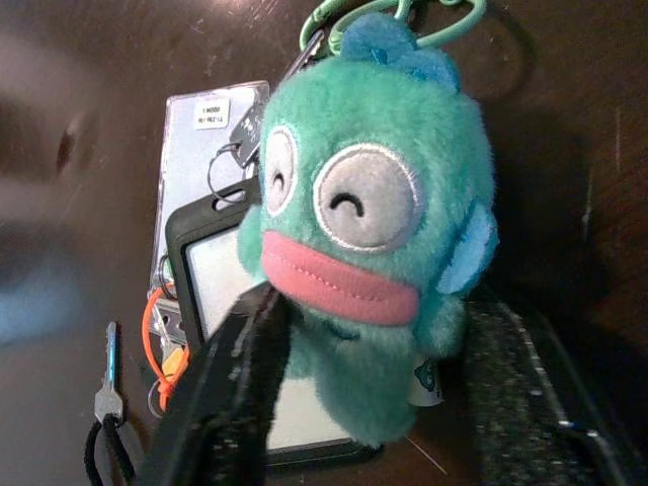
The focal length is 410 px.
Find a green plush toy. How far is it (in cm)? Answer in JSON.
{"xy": [372, 230], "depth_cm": 8.3}
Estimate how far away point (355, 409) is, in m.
0.094
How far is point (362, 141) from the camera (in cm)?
8.0
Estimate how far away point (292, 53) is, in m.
0.142
